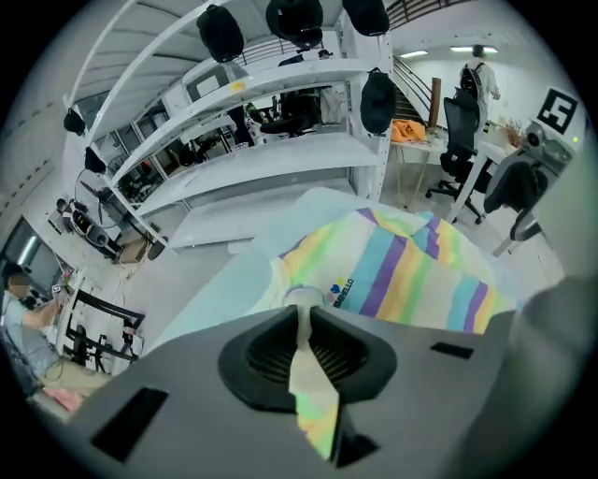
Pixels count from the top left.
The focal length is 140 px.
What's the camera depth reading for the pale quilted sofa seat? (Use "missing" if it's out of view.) missing
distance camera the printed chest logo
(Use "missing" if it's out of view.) From the lens, the printed chest logo is about 7.8 inches away.
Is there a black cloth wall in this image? No
